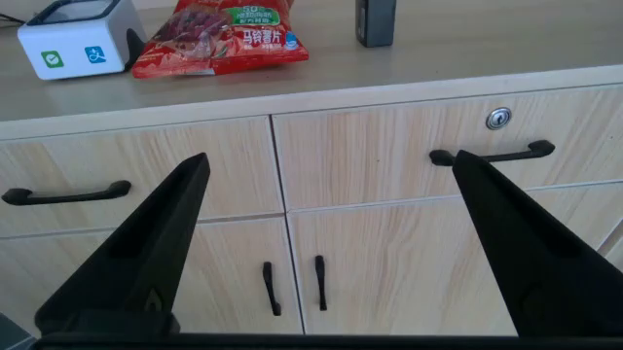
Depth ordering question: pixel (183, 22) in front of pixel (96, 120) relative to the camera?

No

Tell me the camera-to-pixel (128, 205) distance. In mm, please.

293 mm

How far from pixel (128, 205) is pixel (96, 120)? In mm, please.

87 mm

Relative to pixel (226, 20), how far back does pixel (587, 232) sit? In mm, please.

120 mm

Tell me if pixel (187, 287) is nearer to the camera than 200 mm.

No

